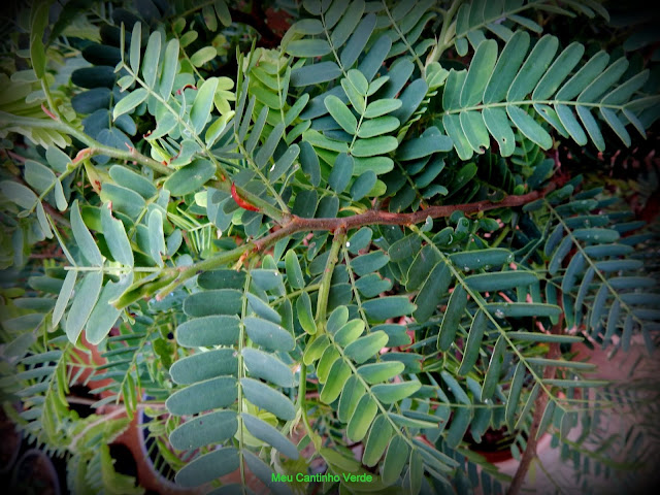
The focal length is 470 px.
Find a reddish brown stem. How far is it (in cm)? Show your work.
Location: (397, 218)
Edge pixels: (255, 242), (554, 189)
Size in the image = √((554 − 255)² + (242 − 189)²) = 304 px
Actual size ≈ 9.5 cm
Depth = focal length × actual size / size in the image = 470 × 9.5 / 304 = 14.7 cm
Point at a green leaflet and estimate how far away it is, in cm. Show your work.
Location: (500, 281)
Edge pixels: (465, 283), (537, 276)
Size in the image = √((537 − 465)² + (283 − 276)²) = 72 px
Actual size ≈ 2.2 cm
Depth = focal length × actual size / size in the image = 470 × 2.2 / 72 = 14.4 cm
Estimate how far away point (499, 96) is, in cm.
14.3
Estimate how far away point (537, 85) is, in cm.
14.2
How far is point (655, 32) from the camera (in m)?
0.133
